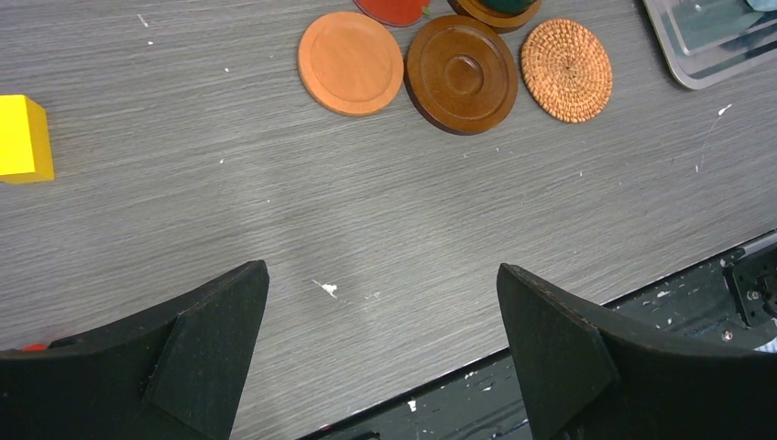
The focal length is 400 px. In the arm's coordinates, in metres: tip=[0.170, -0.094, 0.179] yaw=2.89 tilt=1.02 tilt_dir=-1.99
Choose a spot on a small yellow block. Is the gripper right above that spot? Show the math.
Small yellow block: pixel (25, 148)
Going straight down, the gripper lands at: (324, 269)
Error right in the picture ≈ -0.191 m
Error up in the picture ≈ 0.075 m
Picture right, in the arm's axes = (cos(yaw), sin(yaw)) = (cos(2.89), sin(2.89)) = (-0.969, 0.249)
Picture up, in the arm's axes = (-sin(yaw), cos(yaw)) = (-0.249, -0.969)
Move = error right * picture right + error up * picture up = -0.191 * (-0.969, 0.249) + 0.075 * (-0.249, -0.969) = (0.166, -0.120) m
Target = tip + move = (0.170, -0.094) + (0.166, -0.120) = (0.336, -0.214) m
Length of the move = sqrt(0.166^2 + (-0.120)^2) = 0.205 m
Lined up (within 0.02 m)? 0.205 >= 0.02, so no
